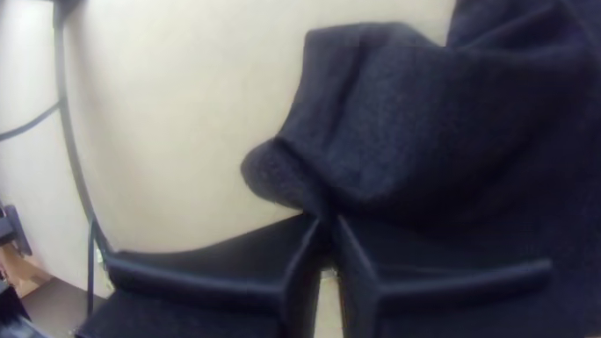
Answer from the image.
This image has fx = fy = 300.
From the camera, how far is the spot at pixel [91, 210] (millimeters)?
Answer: 187 millimeters.
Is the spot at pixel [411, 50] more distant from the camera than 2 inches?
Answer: Yes.
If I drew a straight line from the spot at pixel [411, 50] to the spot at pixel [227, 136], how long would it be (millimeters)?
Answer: 88 millimeters.
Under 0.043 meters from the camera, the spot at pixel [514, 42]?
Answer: No.
